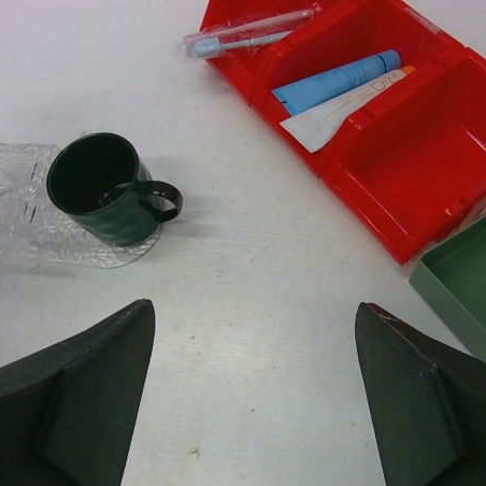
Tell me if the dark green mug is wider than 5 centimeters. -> yes
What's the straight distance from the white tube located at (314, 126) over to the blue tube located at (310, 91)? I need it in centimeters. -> It comes to 5.1 centimeters.
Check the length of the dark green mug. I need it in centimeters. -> 11.5 centimeters end to end.
